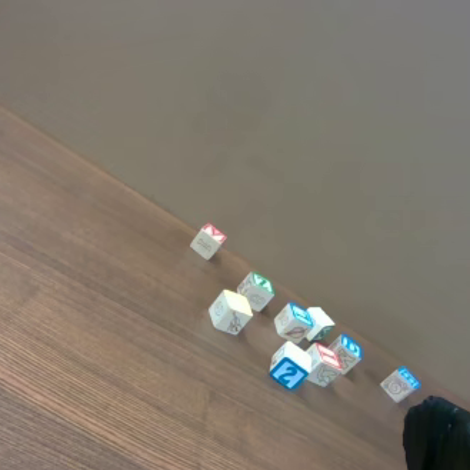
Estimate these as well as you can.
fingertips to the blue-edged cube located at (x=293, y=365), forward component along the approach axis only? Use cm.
Looks like 28.8 centimetres.
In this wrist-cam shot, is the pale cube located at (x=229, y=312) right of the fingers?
Yes
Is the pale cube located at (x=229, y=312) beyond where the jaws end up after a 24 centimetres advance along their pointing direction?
Yes
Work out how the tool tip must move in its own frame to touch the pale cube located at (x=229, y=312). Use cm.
The gripper should go 3.6 centimetres right, 18.0 centimetres down and 32.2 centimetres forward.
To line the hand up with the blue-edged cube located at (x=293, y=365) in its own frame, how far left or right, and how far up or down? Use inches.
It's 3.8 inches right and 8.6 inches down.
